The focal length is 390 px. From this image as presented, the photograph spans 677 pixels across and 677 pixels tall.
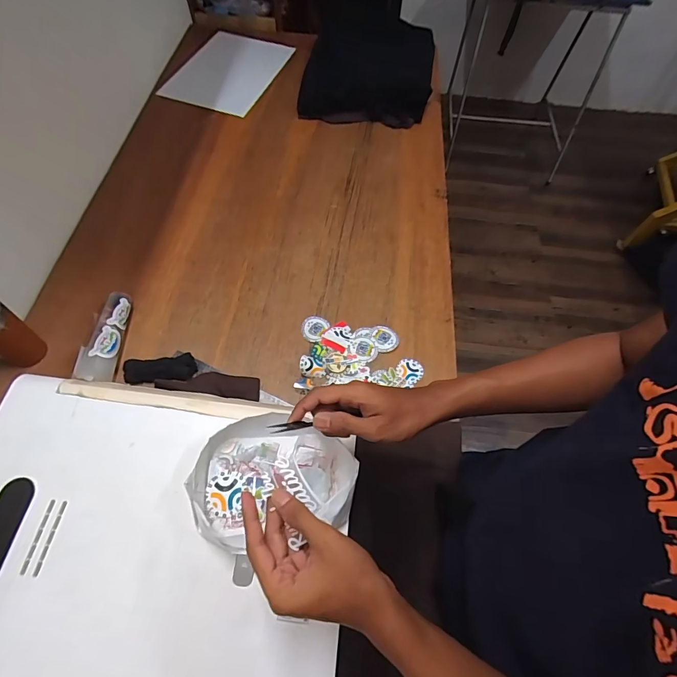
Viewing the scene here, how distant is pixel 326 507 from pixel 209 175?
906 millimetres

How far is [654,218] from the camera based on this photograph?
6.202ft

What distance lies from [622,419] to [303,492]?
0.919ft

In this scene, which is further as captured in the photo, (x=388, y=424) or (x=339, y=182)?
(x=339, y=182)

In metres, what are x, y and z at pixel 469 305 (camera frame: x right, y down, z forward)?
(0.606, -0.153, 1.803)

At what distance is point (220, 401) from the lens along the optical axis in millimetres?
578

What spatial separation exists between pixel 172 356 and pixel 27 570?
1.314 ft

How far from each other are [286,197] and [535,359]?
784 millimetres

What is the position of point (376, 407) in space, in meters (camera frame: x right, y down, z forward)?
(0.040, 0.072, 0.403)

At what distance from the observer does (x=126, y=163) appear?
1.207 meters

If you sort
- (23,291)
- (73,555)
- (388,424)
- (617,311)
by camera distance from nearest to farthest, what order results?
(388,424)
(73,555)
(23,291)
(617,311)

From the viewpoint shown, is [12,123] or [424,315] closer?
[424,315]

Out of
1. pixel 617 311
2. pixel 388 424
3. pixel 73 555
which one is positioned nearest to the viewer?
pixel 388 424

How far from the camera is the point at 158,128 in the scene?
3.874 feet

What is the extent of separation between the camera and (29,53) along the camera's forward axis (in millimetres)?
963

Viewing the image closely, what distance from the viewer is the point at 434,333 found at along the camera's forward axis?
0.827 metres

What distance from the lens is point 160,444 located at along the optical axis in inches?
20.90

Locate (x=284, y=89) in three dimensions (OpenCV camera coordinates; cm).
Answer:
(-16.5, -75.4, 117.7)

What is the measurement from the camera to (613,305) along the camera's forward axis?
71.59 inches

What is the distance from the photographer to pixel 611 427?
309mm

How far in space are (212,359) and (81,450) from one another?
29.5cm

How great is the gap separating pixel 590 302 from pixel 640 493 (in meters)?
1.881

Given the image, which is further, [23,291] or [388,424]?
[23,291]
